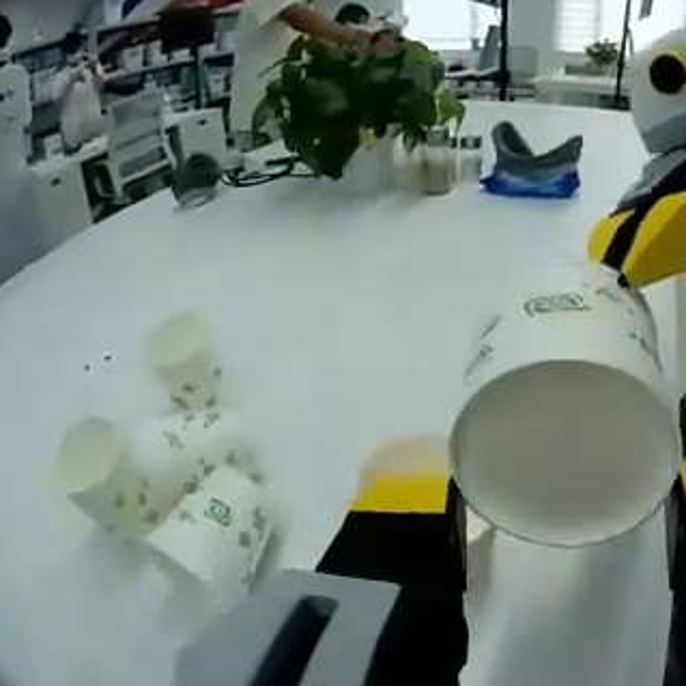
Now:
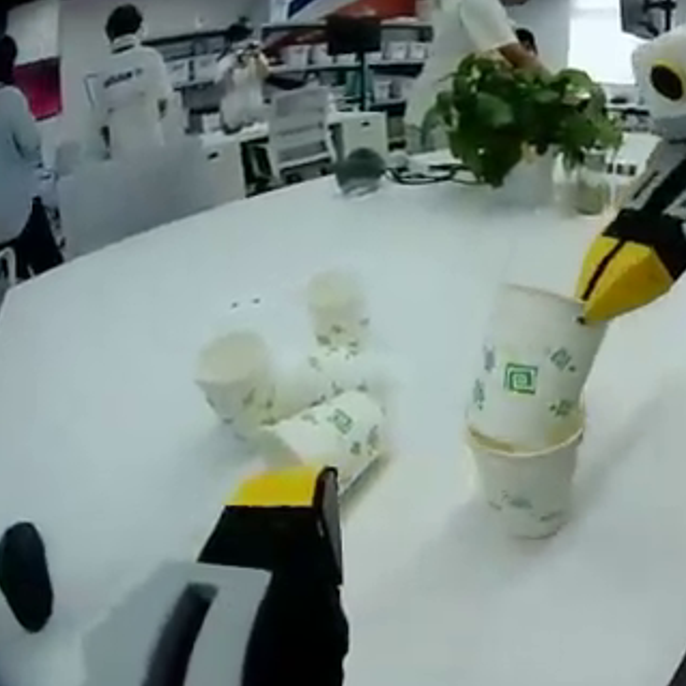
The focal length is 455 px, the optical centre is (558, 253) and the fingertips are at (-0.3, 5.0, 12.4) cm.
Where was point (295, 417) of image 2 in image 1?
[173, 514]
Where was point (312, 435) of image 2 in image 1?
[192, 538]
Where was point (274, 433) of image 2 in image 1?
[152, 543]
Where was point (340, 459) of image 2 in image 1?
[232, 558]
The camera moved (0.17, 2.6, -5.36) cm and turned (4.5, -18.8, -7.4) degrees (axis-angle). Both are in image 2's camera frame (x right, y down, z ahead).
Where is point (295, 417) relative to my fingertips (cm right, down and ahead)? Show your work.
Same point in image 1: (173, 514)
Lens distortion: too large to triangulate
Depth ~ 26.0 cm
Right of the camera ~ -18.1 cm
Down from the camera ~ 11.2 cm
From the fingertips = (right, down, depth) - fingertips = (-18.1, 11.2, 26.0) - (-0.3, 5.0, 12.4) = (-17.8, 6.2, 13.6) cm
Would the fingertips close on that exact spot? no
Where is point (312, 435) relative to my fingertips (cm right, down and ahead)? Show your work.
Same point in image 1: (192, 538)
Lens distortion: too large to triangulate
Depth ~ 24.9 cm
Right of the camera ~ -16.1 cm
Down from the camera ~ 11.9 cm
From the fingertips = (right, down, depth) - fingertips = (-16.1, 11.9, 24.9) - (-0.3, 5.0, 12.4) = (-15.8, 6.9, 12.5) cm
Would the fingertips close on that exact spot? no
